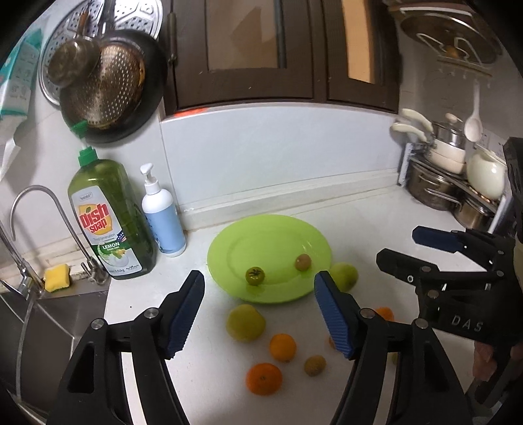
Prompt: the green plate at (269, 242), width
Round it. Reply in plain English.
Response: Width-wise, the green plate at (269, 242) comes in at 8 in.

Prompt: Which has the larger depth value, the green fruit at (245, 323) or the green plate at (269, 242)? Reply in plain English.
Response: Measured from the camera, the farther of the green fruit at (245, 323) and the green plate at (269, 242) is the green plate.

